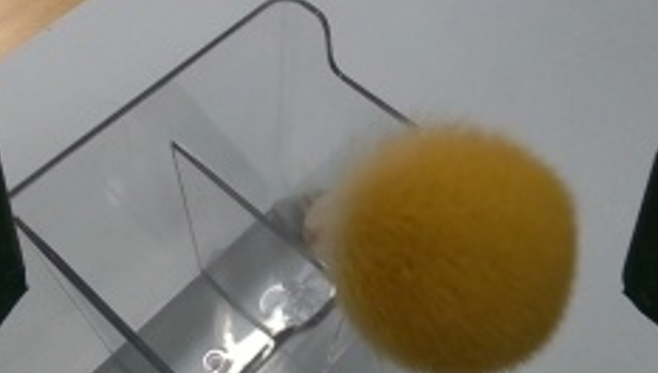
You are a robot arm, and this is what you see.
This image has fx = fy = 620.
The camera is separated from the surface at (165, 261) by 7.8 inches.
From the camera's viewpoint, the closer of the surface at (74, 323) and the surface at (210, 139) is the surface at (210, 139).
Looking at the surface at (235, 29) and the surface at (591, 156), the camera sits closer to the surface at (235, 29).
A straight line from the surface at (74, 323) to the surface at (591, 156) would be 8.5 inches long.
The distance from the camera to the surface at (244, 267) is 8.6 inches.
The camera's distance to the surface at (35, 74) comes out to 10.5 inches.
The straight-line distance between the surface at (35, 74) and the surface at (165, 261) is 5.0 inches.
